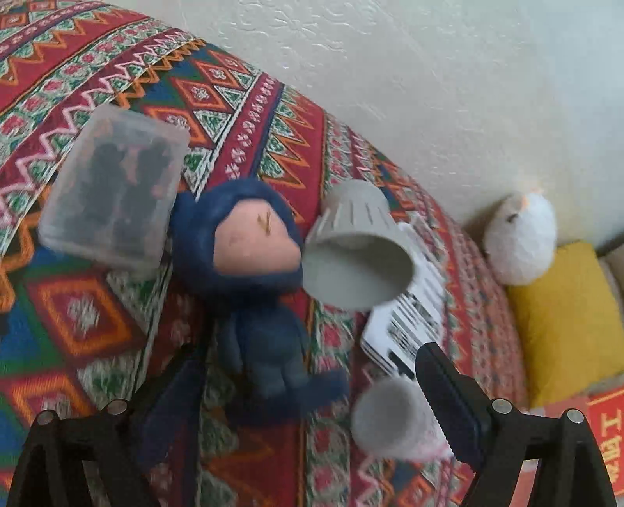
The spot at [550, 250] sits 40 centimetres from the camera.
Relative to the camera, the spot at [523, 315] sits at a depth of 47 centimetres.
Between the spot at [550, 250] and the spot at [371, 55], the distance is 45 centimetres.
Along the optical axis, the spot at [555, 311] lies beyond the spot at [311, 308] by 28 centimetres.
